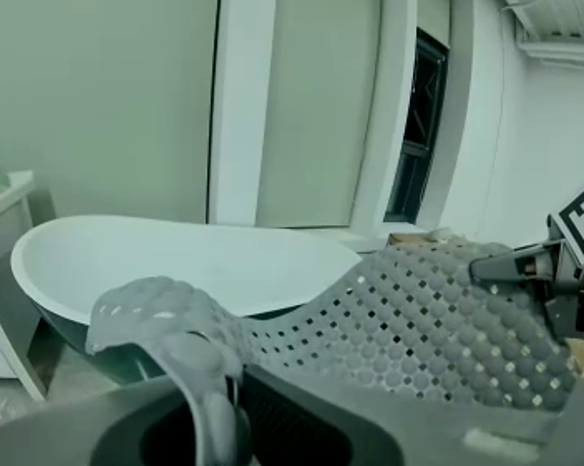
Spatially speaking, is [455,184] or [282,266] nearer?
[282,266]

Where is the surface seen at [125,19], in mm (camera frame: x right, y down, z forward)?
(-650, -941, 728)

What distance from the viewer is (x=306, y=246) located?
4.147ft

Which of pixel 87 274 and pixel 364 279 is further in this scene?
pixel 87 274

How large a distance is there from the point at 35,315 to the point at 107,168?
739 mm

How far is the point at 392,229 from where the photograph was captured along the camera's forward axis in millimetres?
1918

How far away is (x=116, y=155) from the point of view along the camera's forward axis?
92.4cm

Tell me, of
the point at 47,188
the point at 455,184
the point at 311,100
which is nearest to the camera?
the point at 47,188

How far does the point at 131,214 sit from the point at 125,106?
51.1 cm

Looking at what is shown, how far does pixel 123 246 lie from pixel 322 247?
0.903 m

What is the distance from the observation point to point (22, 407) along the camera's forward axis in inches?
18.43

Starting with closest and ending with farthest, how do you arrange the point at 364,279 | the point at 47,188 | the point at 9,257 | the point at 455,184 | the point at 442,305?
1. the point at 442,305
2. the point at 364,279
3. the point at 9,257
4. the point at 47,188
5. the point at 455,184

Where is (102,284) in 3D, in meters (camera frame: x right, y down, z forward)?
(-0.669, 0.186, 0.719)

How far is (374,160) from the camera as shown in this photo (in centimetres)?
155.4

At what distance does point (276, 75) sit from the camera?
1.151 meters

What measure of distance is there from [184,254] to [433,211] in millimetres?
1952

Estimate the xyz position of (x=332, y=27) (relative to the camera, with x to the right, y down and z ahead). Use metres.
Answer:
(0.272, -1.119, 1.188)

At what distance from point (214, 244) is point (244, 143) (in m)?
0.472

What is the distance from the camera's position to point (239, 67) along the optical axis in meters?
0.928

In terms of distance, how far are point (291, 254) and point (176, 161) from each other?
2.372 feet

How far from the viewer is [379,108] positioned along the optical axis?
4.794 feet

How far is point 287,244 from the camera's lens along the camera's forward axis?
1.252 m

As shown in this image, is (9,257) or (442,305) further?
(9,257)
